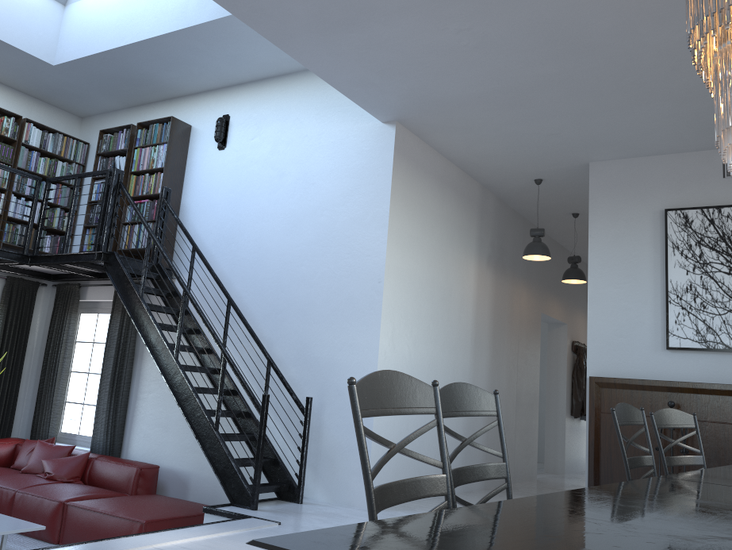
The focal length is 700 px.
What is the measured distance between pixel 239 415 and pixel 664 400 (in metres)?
3.68

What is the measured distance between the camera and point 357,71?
5333 mm

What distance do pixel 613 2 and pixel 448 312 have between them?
362 centimetres

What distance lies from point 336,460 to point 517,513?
474cm

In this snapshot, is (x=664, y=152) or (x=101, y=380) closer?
(x=664, y=152)

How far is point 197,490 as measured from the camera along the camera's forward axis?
6.66 metres

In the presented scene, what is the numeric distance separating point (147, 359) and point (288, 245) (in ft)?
6.73

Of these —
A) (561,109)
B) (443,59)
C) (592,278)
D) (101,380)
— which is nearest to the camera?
(443,59)

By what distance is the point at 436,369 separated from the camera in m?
6.84

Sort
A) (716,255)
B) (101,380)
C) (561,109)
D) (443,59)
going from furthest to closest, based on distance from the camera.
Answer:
(101,380), (716,255), (561,109), (443,59)

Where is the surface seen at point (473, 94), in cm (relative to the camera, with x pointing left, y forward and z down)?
(-86, 559, -145)

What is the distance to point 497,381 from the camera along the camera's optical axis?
26.9 feet

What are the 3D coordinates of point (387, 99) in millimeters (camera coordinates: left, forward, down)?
(-179, 5815, -1467)

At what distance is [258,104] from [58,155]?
107 inches

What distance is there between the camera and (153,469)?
6737 mm

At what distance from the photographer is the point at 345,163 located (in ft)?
21.2

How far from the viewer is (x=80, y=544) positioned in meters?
3.73

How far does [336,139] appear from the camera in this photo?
6.57 m

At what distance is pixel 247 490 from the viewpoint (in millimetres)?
5290

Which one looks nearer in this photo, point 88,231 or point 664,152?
point 664,152

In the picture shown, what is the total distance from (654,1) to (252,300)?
168 inches

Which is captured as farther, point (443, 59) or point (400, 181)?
point (400, 181)

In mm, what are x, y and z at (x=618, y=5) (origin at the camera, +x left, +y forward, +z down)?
(-1533, 4191, -1628)
